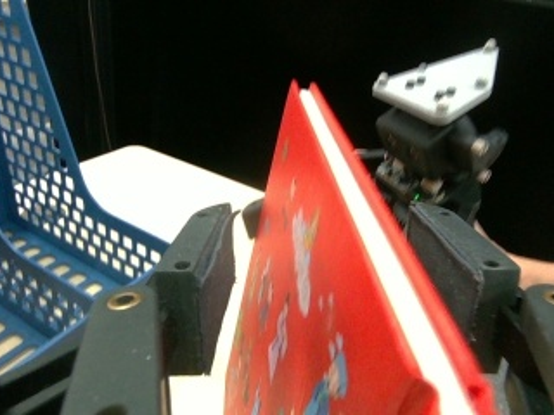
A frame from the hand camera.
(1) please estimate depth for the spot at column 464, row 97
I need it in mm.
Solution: 198 millimetres
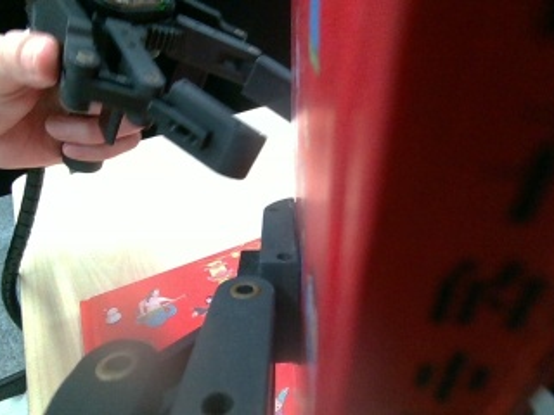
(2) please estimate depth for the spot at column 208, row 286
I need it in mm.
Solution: 275 millimetres
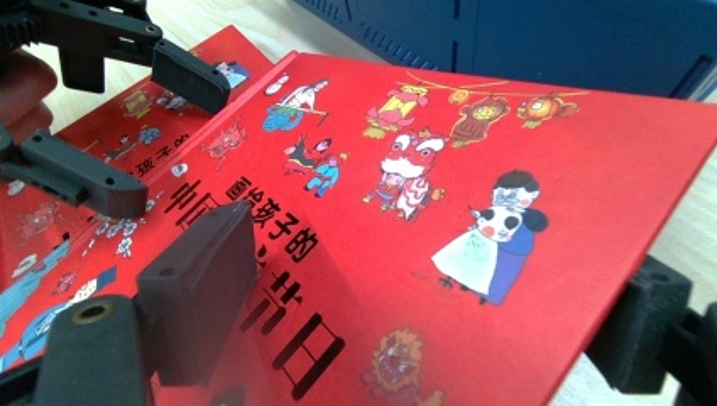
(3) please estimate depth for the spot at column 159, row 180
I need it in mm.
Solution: 168 millimetres
